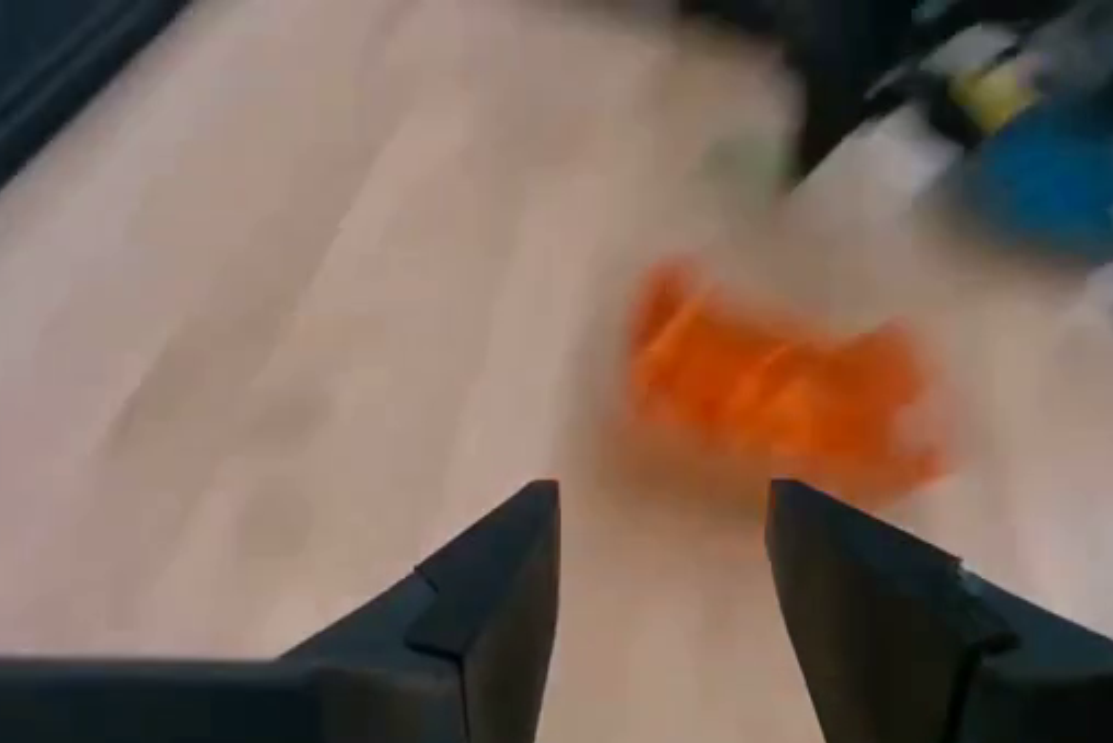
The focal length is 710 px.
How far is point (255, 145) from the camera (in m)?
0.395
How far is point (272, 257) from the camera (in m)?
0.357
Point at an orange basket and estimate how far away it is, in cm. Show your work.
Position in the image: (787, 397)
Opposite edges: (634, 342), (939, 433)
Apparent size = √((939 - 634)² + (433 - 342)²) = 318 px
Actual size ≈ 16.3 cm
Depth = focal length × actual size / apparent size = 710 × 16.3 / 318 = 36.4 cm
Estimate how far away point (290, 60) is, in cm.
43.9
